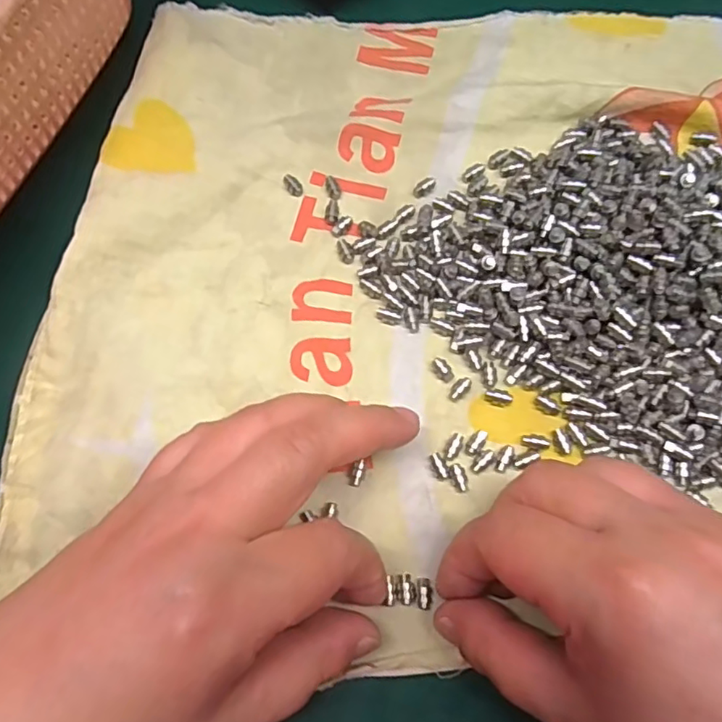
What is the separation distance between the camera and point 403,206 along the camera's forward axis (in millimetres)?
245

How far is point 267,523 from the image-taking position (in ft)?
0.51

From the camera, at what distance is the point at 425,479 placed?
8.42 inches

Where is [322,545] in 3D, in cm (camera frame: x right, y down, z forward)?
(-1.1, 5.1, 15.9)

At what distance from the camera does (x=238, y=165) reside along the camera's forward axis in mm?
251

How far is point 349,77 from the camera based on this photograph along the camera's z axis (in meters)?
0.27

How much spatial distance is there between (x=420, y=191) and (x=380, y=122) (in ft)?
0.12

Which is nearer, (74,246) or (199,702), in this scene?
(199,702)

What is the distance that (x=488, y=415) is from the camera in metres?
0.22

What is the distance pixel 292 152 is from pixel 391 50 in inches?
3.00

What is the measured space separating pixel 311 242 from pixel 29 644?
172 mm

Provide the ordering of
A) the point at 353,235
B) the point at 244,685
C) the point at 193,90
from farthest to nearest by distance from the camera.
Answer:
1. the point at 193,90
2. the point at 353,235
3. the point at 244,685

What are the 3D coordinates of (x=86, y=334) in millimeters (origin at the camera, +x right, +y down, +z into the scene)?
(-110, -11, 230)

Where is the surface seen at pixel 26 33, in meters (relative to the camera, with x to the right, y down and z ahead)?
(-0.125, -0.122, 0.212)

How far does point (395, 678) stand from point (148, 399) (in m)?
0.14

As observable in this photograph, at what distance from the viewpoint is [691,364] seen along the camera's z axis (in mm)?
218

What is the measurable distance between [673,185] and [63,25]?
0.826ft

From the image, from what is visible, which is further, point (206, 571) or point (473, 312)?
point (473, 312)

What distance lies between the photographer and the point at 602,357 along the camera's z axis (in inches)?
8.49

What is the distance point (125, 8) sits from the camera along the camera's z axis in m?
0.26

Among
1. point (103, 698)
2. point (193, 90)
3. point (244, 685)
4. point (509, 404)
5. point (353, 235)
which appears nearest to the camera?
point (103, 698)

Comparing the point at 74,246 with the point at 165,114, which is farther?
the point at 165,114

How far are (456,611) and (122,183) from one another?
0.21 meters
